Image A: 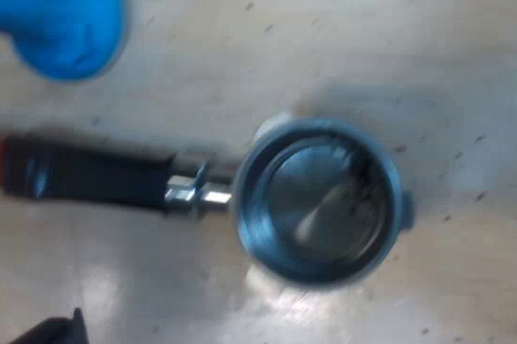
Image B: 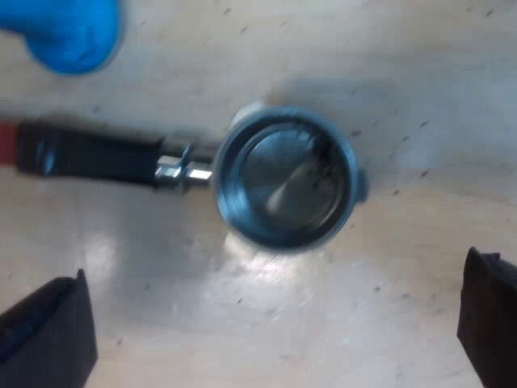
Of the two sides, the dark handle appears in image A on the left.
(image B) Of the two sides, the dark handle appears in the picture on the left.
